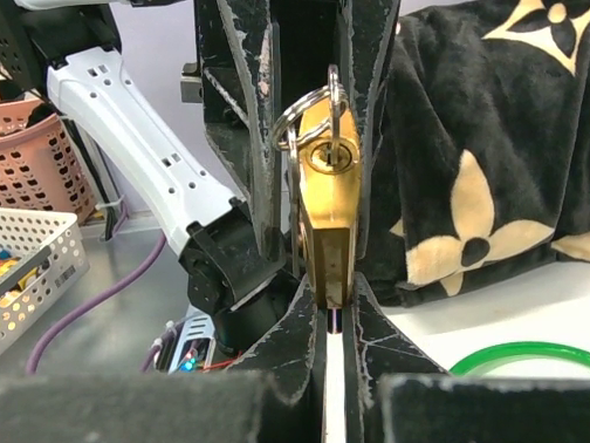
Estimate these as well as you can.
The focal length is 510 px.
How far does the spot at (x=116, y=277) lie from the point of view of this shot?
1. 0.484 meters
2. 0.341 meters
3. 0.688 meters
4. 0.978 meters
3
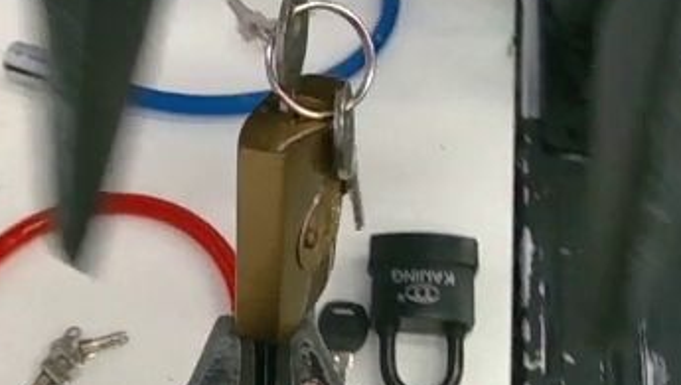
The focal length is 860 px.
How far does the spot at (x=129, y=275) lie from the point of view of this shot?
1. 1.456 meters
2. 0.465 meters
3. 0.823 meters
2
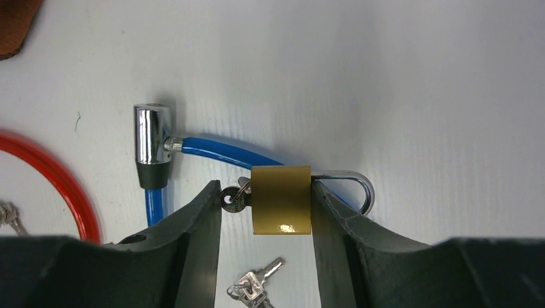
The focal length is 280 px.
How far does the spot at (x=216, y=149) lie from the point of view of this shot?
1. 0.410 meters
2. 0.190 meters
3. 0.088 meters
2
